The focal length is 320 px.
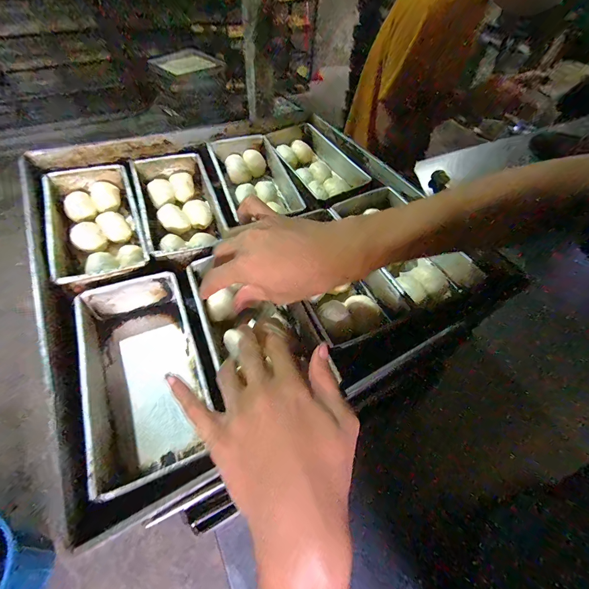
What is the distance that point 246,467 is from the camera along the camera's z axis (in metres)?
0.206

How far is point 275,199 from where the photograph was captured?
48.2 cm

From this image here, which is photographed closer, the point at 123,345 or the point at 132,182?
the point at 123,345

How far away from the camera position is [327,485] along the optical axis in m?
0.200

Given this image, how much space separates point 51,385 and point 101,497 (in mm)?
97

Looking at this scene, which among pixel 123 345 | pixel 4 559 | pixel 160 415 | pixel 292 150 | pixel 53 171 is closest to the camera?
pixel 4 559

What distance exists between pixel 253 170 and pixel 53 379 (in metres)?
0.402

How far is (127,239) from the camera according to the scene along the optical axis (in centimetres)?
42.4

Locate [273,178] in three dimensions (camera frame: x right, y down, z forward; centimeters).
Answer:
(-3.6, -19.5, 53.3)

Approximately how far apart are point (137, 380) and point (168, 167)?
330 millimetres

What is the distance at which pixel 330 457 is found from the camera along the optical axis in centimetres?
20.7

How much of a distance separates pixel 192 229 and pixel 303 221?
0.212 m

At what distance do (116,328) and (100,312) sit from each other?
2.4 centimetres

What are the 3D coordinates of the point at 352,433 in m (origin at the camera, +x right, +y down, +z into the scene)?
(0.040, 0.097, 0.219)

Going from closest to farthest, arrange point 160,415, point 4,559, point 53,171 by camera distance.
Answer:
point 4,559 → point 160,415 → point 53,171

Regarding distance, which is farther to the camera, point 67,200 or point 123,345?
point 67,200

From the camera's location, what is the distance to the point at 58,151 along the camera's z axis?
421 millimetres

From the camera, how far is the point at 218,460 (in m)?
0.214

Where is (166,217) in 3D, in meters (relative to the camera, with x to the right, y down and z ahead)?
(-0.174, -0.105, 0.432)

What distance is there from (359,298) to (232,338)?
0.148 m

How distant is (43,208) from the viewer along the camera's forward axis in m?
0.381

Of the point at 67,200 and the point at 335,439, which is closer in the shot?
the point at 335,439

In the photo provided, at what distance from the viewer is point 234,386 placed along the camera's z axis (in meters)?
0.242
